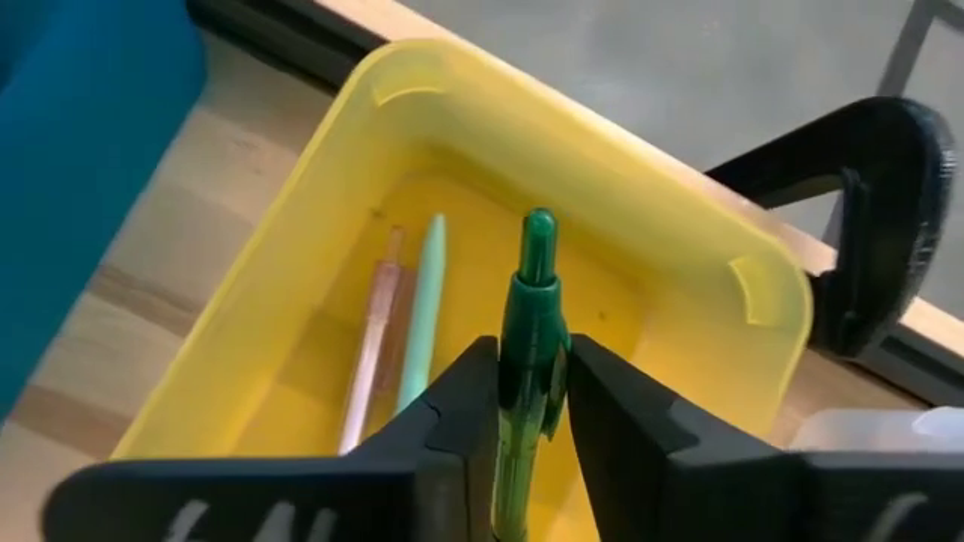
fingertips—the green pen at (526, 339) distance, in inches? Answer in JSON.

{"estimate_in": 0.7}

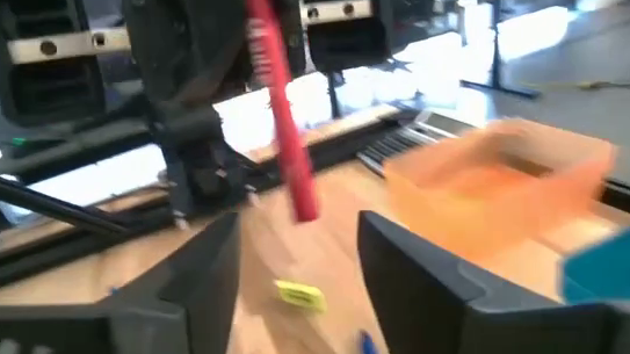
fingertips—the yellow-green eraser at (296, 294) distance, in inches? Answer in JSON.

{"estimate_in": 10.3}

